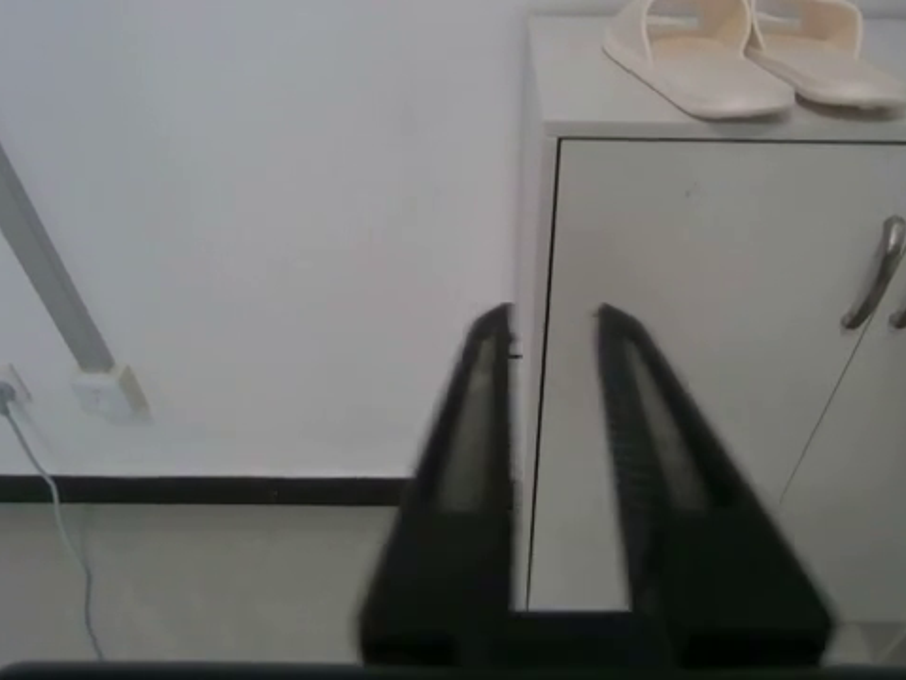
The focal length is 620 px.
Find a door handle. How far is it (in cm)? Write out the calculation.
Location: (891, 248)
Edge pixels: (854, 328), (902, 219)
Size in pixels = √((902 − 854)² + (328 − 219)²) = 119 px
Actual size ≈ 9.5 cm
Distance from the camera = focal length × actual size / size in pixels = 620 × 9.5 / 119 = 49.5 cm
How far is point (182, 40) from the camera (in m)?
0.644
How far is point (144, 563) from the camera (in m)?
1.030
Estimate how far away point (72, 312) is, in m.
0.833
